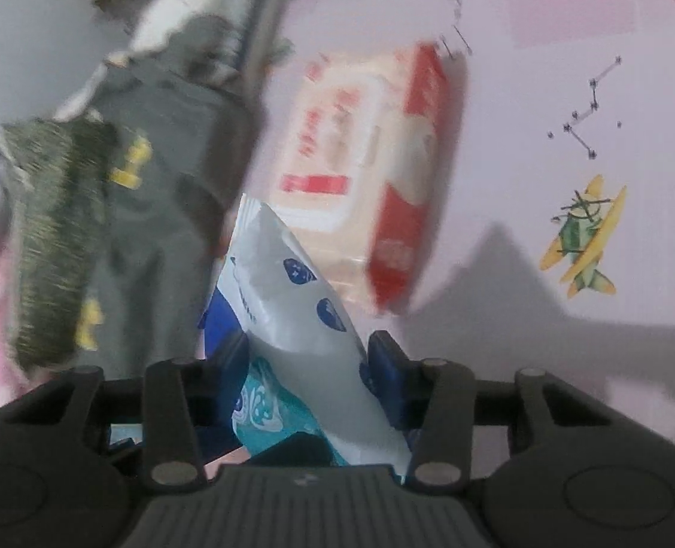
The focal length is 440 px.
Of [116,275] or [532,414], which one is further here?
[116,275]

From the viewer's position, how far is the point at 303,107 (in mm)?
312

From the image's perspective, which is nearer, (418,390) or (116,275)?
(418,390)

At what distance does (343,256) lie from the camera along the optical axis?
264 millimetres

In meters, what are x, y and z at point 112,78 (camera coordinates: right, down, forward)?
(-0.396, -0.342, 0.664)

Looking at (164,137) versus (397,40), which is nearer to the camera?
(397,40)

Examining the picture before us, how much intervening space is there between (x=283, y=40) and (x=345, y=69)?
0.163 metres

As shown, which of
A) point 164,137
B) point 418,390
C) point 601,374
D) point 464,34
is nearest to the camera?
point 418,390

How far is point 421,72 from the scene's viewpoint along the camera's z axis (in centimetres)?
26.8

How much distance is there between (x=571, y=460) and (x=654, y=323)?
0.178 m

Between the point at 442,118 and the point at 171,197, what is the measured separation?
24.1 cm

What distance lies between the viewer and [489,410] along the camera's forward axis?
89mm

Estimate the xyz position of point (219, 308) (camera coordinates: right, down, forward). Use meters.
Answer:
(-0.040, 0.012, 0.151)

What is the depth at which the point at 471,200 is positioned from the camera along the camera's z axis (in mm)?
272

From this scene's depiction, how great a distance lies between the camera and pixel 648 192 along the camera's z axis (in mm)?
199

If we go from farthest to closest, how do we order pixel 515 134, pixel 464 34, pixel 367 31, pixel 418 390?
pixel 367 31, pixel 464 34, pixel 515 134, pixel 418 390

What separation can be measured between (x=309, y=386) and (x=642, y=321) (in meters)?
0.176

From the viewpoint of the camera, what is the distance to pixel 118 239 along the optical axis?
0.400 meters

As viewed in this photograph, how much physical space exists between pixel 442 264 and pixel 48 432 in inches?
9.72

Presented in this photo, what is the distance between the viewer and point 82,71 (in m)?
2.017

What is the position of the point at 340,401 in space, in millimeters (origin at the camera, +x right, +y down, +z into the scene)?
(1, 38, 130)

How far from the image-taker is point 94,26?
78.07 inches

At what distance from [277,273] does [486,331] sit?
6.00 inches
